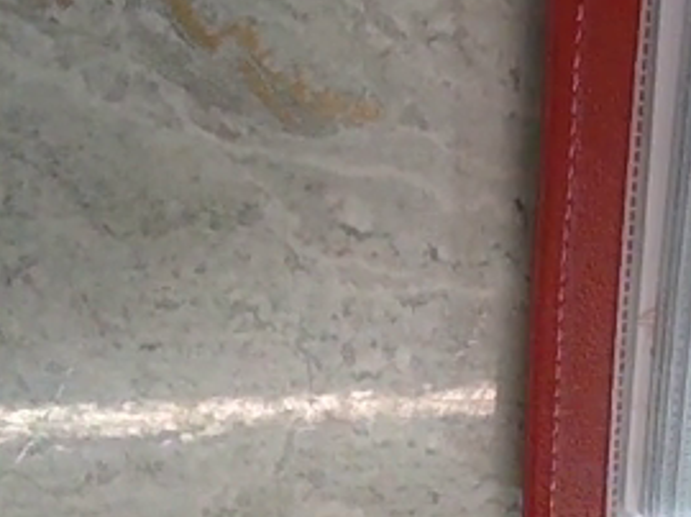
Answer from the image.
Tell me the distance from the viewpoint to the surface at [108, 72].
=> 12.4 cm
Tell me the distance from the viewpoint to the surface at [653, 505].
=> 15.0 cm
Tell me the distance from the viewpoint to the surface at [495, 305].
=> 14.4 cm
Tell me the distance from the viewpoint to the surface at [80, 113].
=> 12.5 cm
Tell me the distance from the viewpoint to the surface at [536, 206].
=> 14.1 cm
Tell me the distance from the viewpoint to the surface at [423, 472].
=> 15.0 cm
